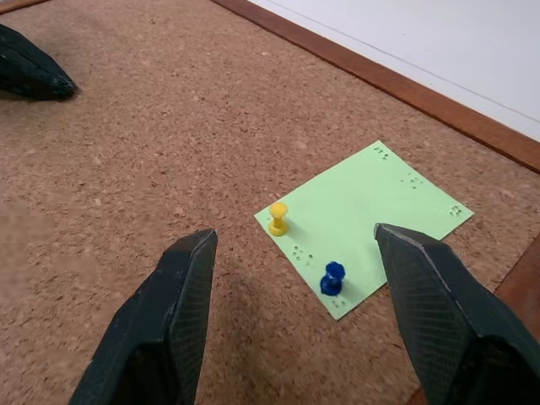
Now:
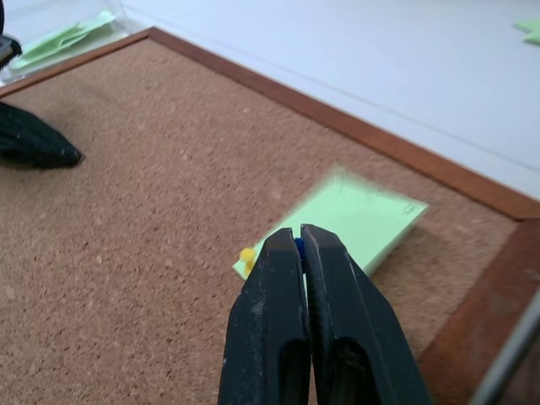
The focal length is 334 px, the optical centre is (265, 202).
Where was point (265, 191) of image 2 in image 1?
[288, 139]
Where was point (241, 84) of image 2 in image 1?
[259, 26]
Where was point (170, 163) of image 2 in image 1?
[180, 103]
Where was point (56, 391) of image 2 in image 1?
[48, 343]
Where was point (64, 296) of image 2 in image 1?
[57, 240]
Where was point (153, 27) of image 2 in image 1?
out of view
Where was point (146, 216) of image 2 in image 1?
[152, 158]
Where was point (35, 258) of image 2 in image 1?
[23, 196]
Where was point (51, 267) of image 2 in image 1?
[42, 208]
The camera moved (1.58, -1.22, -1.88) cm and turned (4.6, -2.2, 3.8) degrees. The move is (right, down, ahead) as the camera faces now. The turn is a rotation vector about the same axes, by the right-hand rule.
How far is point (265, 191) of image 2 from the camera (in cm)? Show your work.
In image 1: (288, 139)
Lens distortion: small
Corrected for the turn = (288, 139) rotated by (-4.6, 2.2, -3.8) degrees = (297, 164)
Shift in x = 297 - 265 = 32 px
Pixels from centre = 297 - 265 = 32 px
Depth = (focal length × move right - pixels from centre × move ahead) / shift = (334 × 1.58 - 32 × (-1.88)) / 32 = (527.72 - (-60.16)) / 32 = 587.88 / 32 = 18.4 cm
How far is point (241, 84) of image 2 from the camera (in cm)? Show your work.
In image 1: (259, 26)
Lens distortion: small
Corrected for the turn = (259, 26) rotated by (-4.6, 2.2, -3.8) degrees = (261, 59)
Shift in y = 59 - 84 = -25 px
Pixels from centre = 59 - 202 = -143 px
Depth = (focal length × move down - pixels from centre × move ahead) / shift = (334 × (-1.22) - (-143) × (-1.88)) / (-25) = (-407.48 - 268.84) / (-25) = -676.32 / (-25) = 27.1 cm
